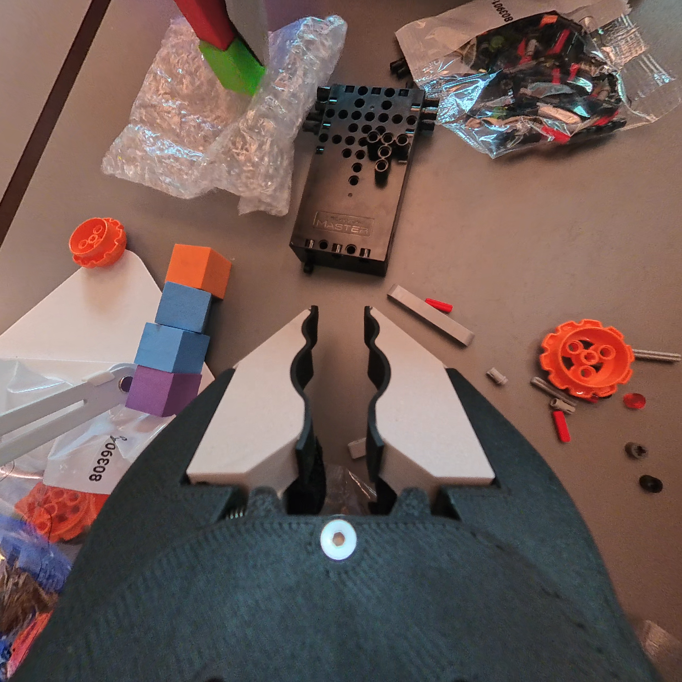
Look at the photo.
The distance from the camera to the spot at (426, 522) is 5.1 centimeters.
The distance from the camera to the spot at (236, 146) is 16.9 centimeters.
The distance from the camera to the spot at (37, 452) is 15.3 centimeters.
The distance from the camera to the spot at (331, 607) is 4.2 centimeters.
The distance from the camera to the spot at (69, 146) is 23.0 centimeters.
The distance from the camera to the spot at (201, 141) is 18.8 centimeters.
